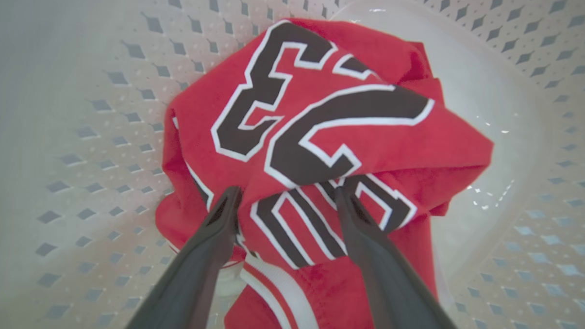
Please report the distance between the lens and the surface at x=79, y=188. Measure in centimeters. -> 12.6 centimeters
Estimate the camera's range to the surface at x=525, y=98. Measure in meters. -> 0.155 meters
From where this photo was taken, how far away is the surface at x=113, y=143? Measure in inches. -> 5.3 inches
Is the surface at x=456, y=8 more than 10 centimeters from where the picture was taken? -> yes
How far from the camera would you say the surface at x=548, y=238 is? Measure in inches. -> 4.5 inches
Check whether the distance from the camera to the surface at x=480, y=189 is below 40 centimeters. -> yes
